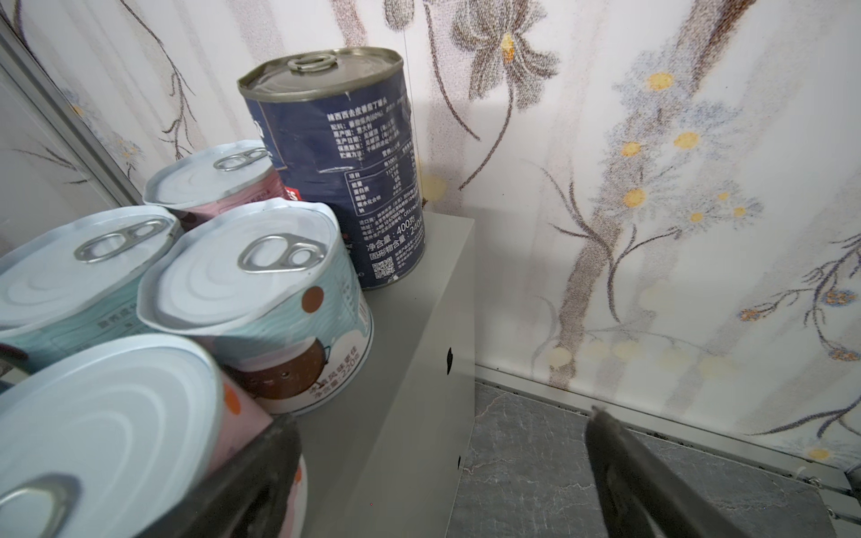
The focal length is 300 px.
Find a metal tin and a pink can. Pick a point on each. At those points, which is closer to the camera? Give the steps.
Metal tin: at (327, 101), depth ~ 12.1 cm
Pink can: at (222, 178), depth ~ 17.6 cm
Compare the depths: 12.1 < 17.6
Closer to the camera: metal tin
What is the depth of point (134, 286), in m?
0.12
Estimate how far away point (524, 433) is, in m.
0.45
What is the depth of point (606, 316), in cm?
40.4
